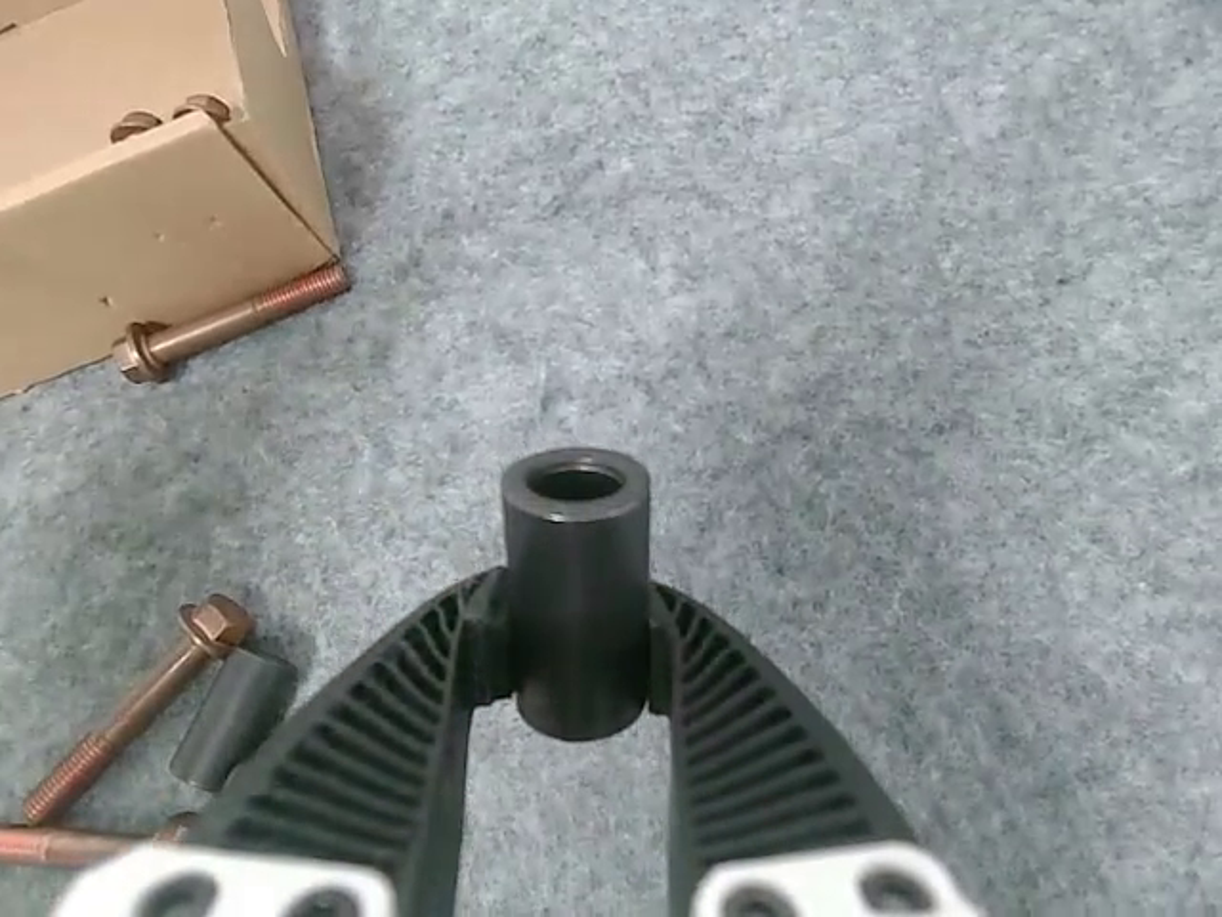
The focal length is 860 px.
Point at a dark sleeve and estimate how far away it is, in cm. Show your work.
Pixel: (575, 526)
Opposite edges: (508, 594), (648, 594)
Apparent size = 648 - 508 = 140 px
Actual size ≈ 1.9 cm
Distance from the camera = focal length × actual size / apparent size = 860 × 1.9 / 140 = 11.7 cm
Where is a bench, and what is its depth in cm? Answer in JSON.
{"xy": [917, 287], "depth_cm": 24.6}
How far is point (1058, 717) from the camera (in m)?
0.200
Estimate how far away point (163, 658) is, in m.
0.236
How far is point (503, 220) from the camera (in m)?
0.281
